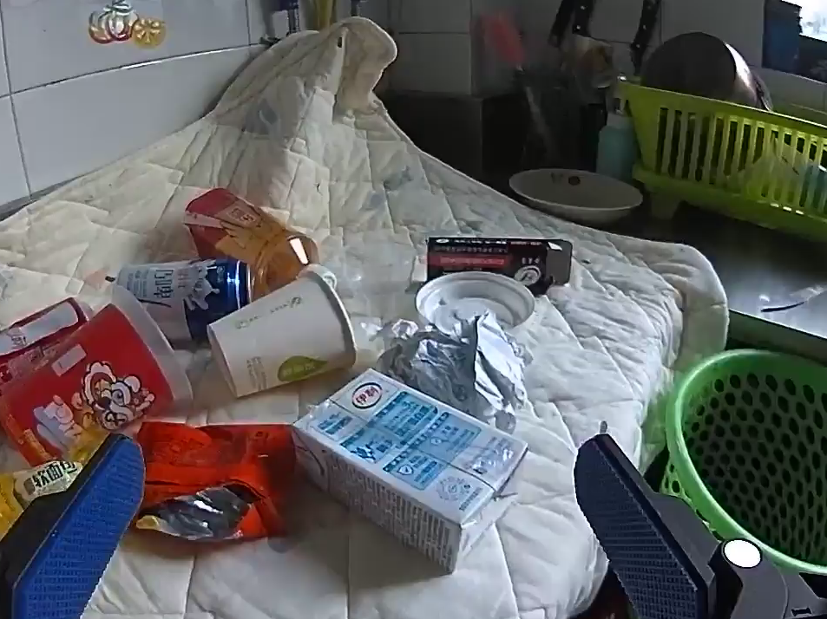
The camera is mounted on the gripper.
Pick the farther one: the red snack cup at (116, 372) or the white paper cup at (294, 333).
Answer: the white paper cup
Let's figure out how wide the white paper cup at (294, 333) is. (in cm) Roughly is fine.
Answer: 6 cm
